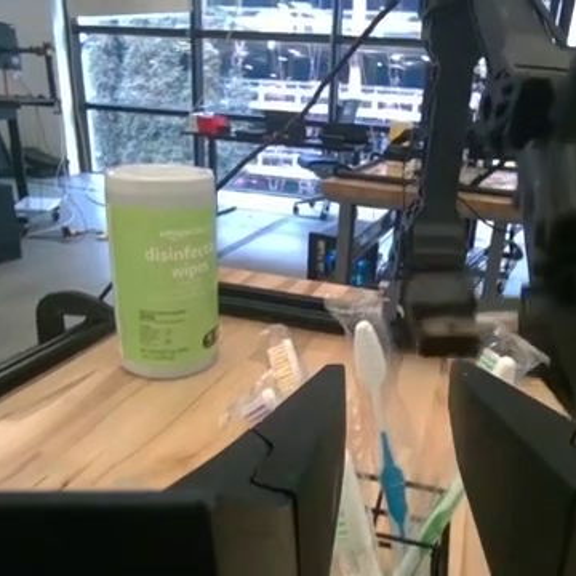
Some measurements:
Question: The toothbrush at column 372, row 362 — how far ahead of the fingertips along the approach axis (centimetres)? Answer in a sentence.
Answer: The forward distance from the fingertips along the approach axis to the toothbrush at column 372, row 362 is 11.8cm.

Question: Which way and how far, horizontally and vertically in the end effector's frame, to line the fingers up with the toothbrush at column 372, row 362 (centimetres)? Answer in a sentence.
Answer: In gripper coordinates, pointing the fingers straight at the toothbrush at column 372, row 362 calls for a shift of 0.3cm left and 5.7cm down.

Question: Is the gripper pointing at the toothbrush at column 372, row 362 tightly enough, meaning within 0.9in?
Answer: Nope.

